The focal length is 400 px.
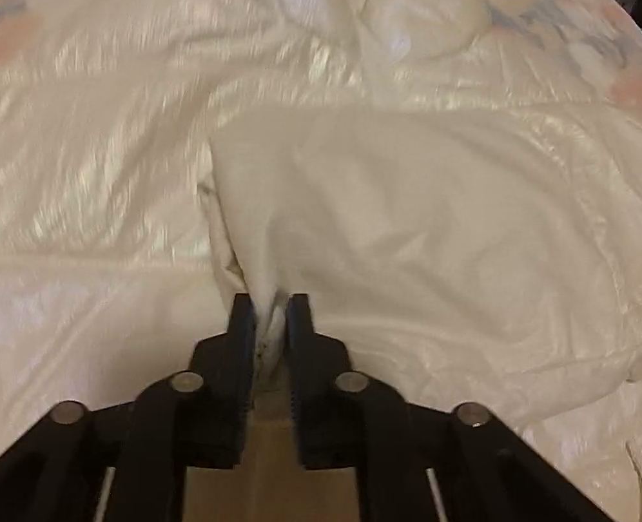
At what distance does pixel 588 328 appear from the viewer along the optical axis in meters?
0.19

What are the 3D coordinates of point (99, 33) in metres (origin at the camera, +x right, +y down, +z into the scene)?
(-0.145, -0.146, 0.198)

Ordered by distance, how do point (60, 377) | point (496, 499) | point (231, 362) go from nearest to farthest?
point (496, 499), point (231, 362), point (60, 377)

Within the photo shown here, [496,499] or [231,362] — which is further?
[231,362]

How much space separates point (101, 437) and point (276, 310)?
0.09m

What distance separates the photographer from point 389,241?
0.613 ft

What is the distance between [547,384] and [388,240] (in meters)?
0.12

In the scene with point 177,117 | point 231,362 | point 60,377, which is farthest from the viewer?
point 177,117

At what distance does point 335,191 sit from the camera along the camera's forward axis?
0.627ft

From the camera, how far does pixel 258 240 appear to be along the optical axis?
16.8 centimetres

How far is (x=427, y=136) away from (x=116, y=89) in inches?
7.34

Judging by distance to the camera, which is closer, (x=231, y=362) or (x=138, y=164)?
(x=231, y=362)

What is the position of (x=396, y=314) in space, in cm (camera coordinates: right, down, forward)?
(3.5, 2.5, 17.8)

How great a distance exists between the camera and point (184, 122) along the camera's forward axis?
0.638 feet

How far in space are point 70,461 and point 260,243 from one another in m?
0.12

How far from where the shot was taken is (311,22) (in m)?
0.22

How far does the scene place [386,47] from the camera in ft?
0.82

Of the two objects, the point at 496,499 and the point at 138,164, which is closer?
the point at 496,499

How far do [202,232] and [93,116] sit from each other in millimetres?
94

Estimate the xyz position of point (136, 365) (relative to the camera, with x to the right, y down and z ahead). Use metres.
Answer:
(-0.075, 0.046, 0.147)

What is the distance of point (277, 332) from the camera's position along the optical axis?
14.6cm

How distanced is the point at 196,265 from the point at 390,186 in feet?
0.34

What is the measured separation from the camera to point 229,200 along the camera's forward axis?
176mm
